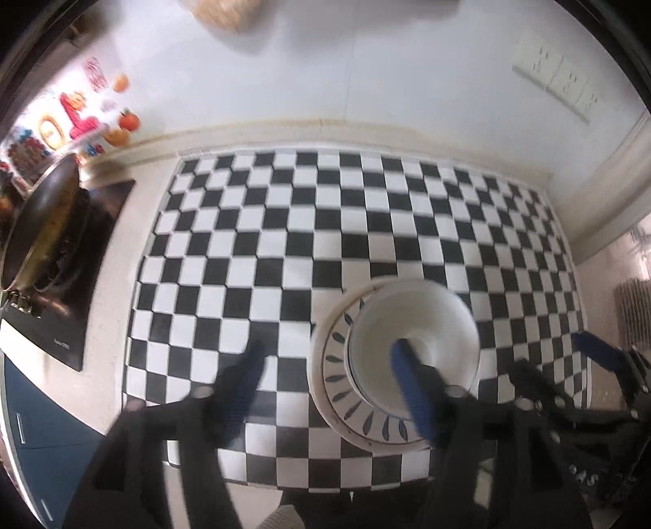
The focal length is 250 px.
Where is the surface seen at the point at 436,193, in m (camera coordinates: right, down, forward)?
(0.199, -0.150, 0.408)

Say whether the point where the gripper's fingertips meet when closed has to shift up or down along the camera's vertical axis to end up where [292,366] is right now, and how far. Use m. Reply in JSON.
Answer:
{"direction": "down", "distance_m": 0.077}

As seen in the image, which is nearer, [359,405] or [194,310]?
[359,405]

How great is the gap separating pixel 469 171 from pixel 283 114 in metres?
0.399

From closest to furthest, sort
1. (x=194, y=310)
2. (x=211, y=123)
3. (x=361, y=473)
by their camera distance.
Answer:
1. (x=361, y=473)
2. (x=194, y=310)
3. (x=211, y=123)

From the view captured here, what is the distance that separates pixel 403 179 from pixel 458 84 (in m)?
0.220

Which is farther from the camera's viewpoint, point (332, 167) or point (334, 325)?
point (332, 167)

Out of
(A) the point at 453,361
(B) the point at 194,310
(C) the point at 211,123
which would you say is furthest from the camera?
(C) the point at 211,123

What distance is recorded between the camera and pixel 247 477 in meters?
0.236

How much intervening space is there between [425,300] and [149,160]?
0.614 meters

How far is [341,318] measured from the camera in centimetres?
28.0

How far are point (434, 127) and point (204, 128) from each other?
46.4 cm

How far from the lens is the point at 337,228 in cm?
37.0

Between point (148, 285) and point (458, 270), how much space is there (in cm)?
48.9

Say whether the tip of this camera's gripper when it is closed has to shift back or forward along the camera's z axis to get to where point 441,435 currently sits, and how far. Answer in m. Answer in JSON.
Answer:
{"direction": "back", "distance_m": 0.061}

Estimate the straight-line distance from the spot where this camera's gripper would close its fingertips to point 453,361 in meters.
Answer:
0.139

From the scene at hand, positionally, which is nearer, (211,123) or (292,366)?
(292,366)

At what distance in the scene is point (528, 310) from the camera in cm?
33.5

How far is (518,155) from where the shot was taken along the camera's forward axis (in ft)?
1.335

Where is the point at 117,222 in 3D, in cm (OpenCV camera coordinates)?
(-42.2, -10.8, 36.6)

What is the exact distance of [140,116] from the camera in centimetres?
32.9

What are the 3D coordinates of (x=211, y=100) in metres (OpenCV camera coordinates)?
(-0.213, -0.325, 0.343)

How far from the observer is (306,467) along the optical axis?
0.814 ft

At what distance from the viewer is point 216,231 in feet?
1.184

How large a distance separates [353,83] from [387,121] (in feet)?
0.351

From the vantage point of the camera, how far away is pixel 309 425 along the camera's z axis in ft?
0.887

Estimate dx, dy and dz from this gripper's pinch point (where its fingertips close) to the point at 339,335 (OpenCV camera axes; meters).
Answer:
(0.015, 0.032, 0.146)
